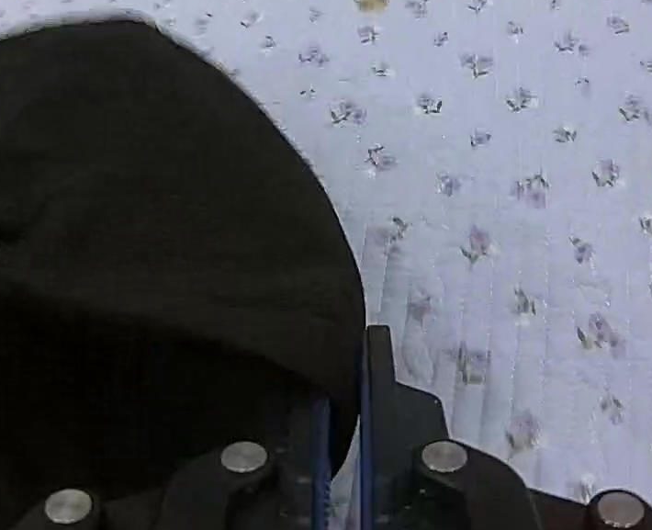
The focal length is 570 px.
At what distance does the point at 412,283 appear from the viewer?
0.260 m

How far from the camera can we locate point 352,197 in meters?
0.288

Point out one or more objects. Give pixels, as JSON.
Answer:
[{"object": "black garment", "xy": [51, 246]}]

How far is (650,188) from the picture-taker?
248mm

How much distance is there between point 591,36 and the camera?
30.1 cm

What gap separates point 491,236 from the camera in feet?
0.861

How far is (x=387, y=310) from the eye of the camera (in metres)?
0.256

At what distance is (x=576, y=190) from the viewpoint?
261 millimetres

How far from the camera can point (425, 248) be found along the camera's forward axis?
0.267 meters

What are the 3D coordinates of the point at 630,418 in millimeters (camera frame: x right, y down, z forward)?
(125, 67, 205)

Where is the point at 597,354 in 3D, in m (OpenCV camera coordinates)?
(0.116, 0.040, 0.223)
